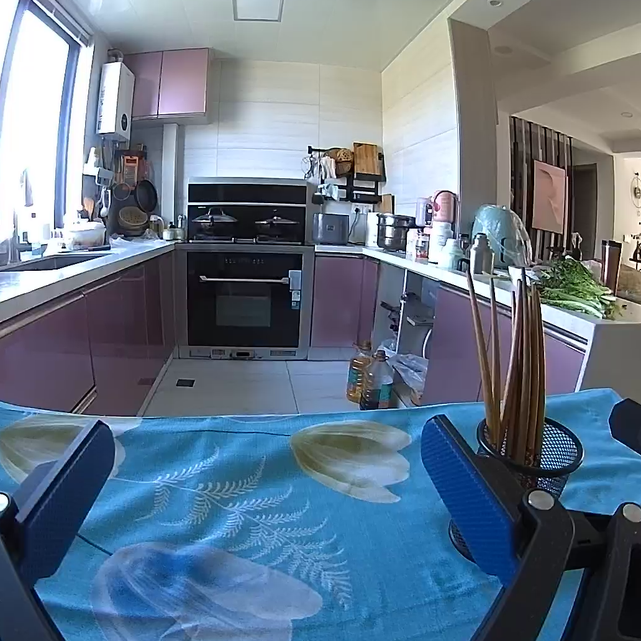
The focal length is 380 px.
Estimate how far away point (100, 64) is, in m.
1.99
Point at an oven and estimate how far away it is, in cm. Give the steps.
Position in the image: (243, 302)
Edges: (181, 300), (310, 302)
Apparent size = sqrt((310 - 181)**2 + (302 - 300)**2) = 129 px
Physical size ~ 84.9 cm
Distance = focal length * physical size / apparent size = 380 * 84.9 / 129 = 250.1 cm
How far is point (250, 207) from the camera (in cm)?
263.7
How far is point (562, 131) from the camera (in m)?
2.83
